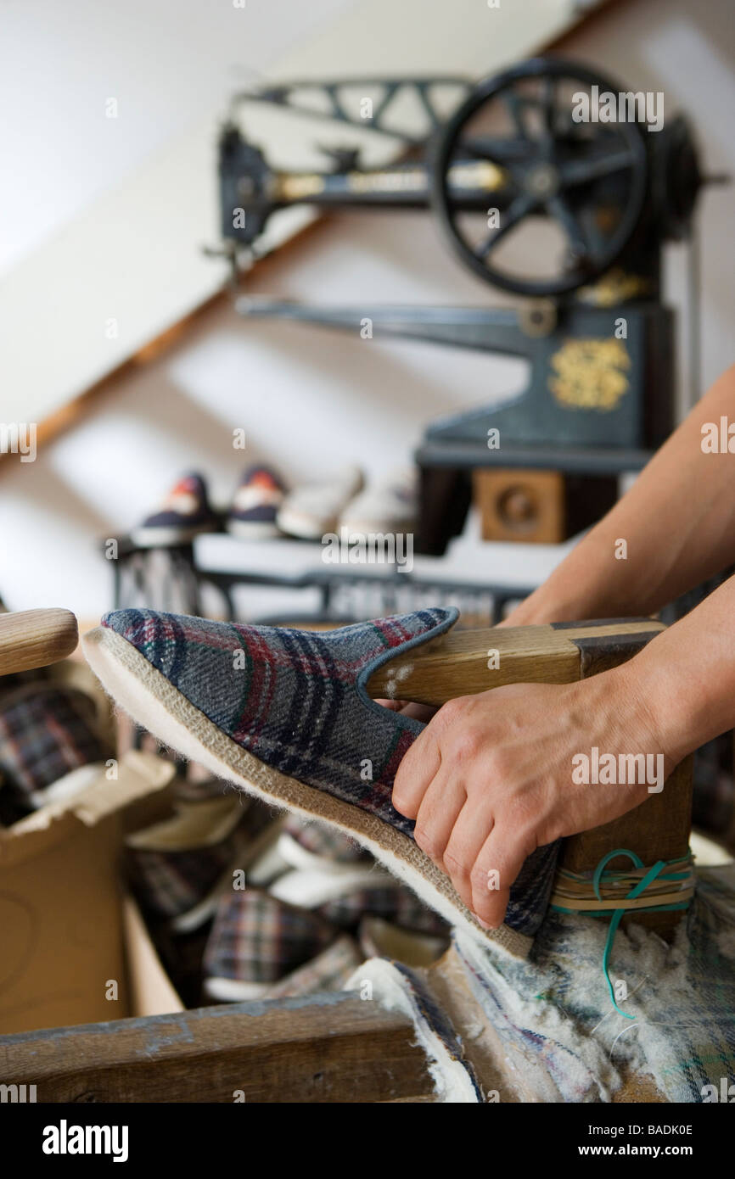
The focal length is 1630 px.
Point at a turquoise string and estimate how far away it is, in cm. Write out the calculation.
Position in the image: (629, 897)
Endpoints: (610, 1001), (640, 857)
Apparent size = sqrt((640 - 610)**2 + (1001 - 857)**2) = 147 px
Real size ~ 7.9 cm
Depth = focal length * real size / apparent size = 1630 * 7.9 / 147 = 87.6 cm
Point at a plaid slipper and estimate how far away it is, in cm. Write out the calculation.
Position in the image: (300, 731)
Endpoints: (120, 611), (547, 897)
Apparent size = sqrt((547 - 120)**2 + (897 - 611)**2) = 514 px
Real size ~ 26.3 cm
Depth = focal length * real size / apparent size = 1630 * 26.3 / 514 = 83.4 cm
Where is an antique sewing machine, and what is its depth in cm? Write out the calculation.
Position in the image: (563, 277)
Endpoints: (417, 79), (616, 496)
Apparent size = sqrt((616 - 417)**2 + (496 - 79)**2) = 462 px
Real size ~ 42.1 cm
Depth = focal length * real size / apparent size = 1630 * 42.1 / 462 = 148.5 cm
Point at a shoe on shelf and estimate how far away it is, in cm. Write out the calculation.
Position in the image: (319, 505)
Endpoints: (282, 531), (361, 473)
Apparent size = sqrt((361 - 282)**2 + (531 - 473)**2) = 98 px
Real size ~ 10.1 cm
Depth = focal length * real size / apparent size = 1630 * 10.1 / 98 = 168.0 cm
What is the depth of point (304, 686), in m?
0.831
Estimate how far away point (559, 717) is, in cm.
84.1
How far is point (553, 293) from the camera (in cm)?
144.7
